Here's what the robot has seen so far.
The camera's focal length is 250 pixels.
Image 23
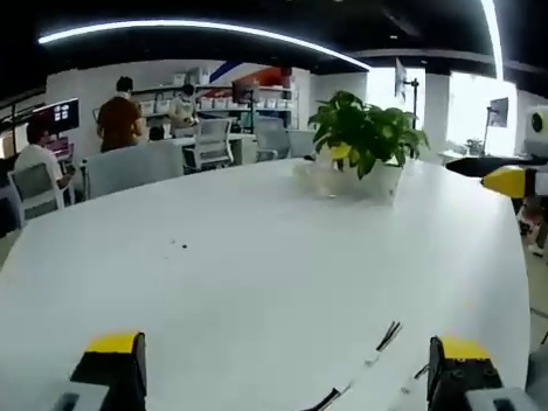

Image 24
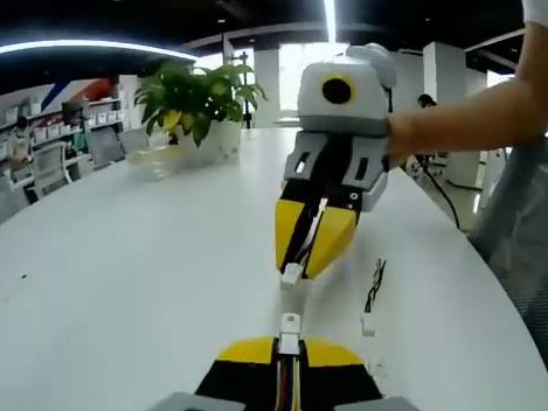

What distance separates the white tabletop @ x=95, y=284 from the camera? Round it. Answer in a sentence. It's 0.2 m away.
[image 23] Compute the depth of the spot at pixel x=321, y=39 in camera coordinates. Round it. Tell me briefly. Looks like 4.6 m.
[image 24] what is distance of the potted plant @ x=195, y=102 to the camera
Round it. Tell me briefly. Looks like 0.6 m.
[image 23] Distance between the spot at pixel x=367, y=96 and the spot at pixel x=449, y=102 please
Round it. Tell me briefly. 2.2 m or so.
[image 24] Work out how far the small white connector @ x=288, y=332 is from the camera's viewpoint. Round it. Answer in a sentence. That's 0.1 m.
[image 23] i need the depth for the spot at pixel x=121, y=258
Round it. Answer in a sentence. It's roughly 0.4 m from the lens.
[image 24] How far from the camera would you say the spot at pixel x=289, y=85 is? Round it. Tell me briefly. Approximately 5.4 m.
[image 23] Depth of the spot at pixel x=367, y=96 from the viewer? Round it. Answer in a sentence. I'd say 5.8 m.
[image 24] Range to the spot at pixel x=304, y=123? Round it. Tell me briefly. Depth: 0.2 m.
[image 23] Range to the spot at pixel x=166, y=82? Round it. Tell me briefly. 4.7 m from the camera.
